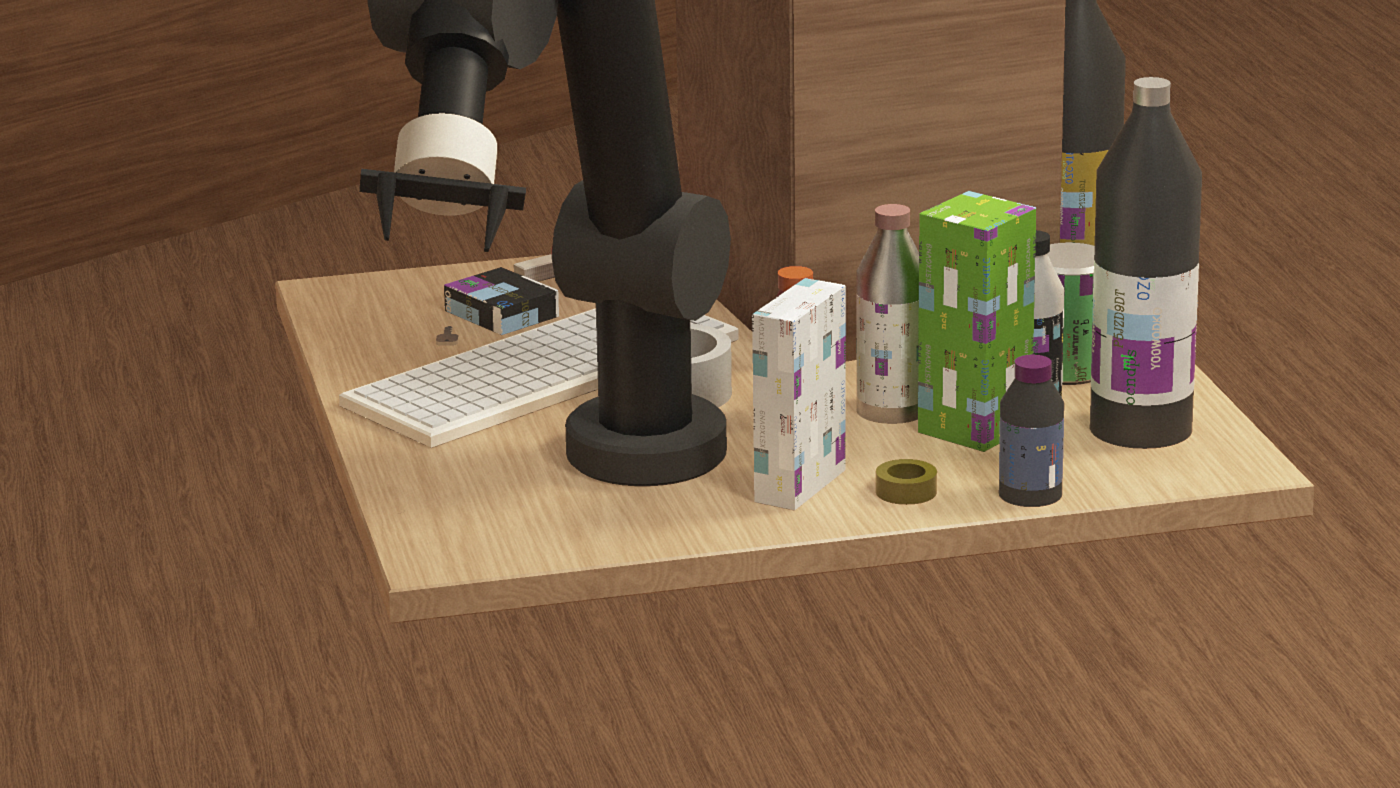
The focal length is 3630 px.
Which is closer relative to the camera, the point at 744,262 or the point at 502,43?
the point at 502,43

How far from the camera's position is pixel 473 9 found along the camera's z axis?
9.152 feet

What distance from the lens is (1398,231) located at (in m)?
5.672

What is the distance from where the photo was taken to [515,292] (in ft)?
11.083

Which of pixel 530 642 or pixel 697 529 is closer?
pixel 697 529

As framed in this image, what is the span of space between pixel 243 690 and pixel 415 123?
1.670 m

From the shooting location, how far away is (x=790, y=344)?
9.595ft

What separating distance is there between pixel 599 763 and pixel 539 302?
88.8cm

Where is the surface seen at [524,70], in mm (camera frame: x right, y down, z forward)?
(-296, -546, 6130)

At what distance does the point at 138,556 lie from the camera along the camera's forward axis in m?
4.637

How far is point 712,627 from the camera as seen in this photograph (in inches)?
174.01

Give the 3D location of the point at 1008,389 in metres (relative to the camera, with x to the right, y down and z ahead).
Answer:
(0.252, -0.004, 2.968)

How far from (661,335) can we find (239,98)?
112.69 inches

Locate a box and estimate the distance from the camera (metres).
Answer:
(972,313), 3.045 metres

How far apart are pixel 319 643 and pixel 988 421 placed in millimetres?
1522

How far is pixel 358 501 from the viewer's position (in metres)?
3.012

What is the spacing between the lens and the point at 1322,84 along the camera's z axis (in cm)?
636.9

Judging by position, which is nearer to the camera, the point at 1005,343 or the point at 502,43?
the point at 502,43
